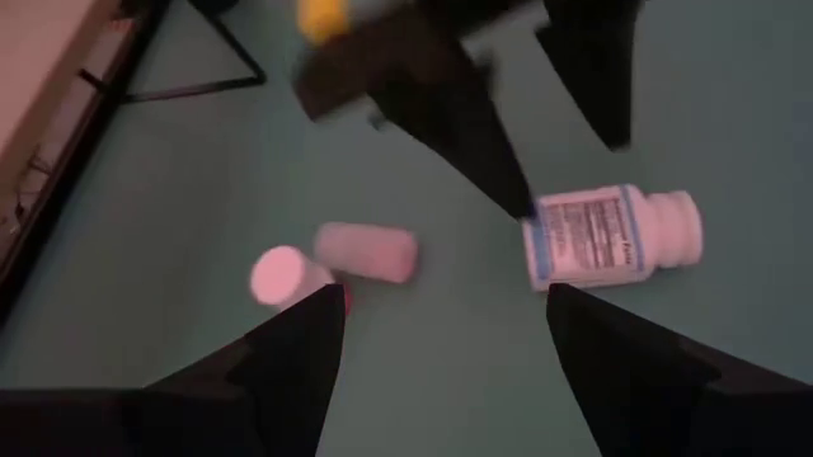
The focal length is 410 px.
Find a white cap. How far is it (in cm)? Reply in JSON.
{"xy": [673, 205], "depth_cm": 20.7}
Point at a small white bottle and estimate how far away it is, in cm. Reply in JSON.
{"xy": [607, 234], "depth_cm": 20.9}
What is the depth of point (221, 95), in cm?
41.1
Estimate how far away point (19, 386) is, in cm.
33.4
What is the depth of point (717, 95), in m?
0.261
